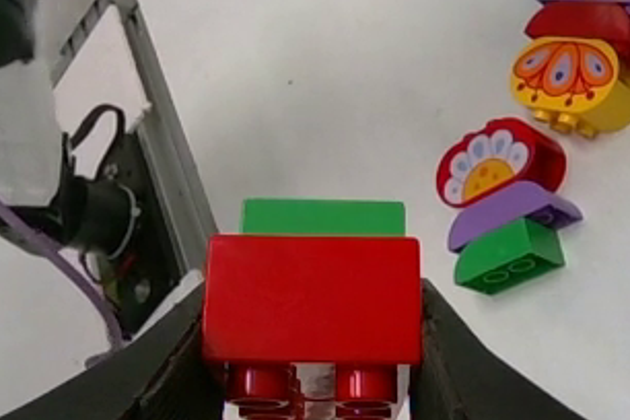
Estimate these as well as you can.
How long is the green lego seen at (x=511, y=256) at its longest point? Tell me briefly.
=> 5.5 cm end to end.
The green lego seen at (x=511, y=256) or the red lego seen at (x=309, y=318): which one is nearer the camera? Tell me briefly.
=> It looks like the red lego is nearer.
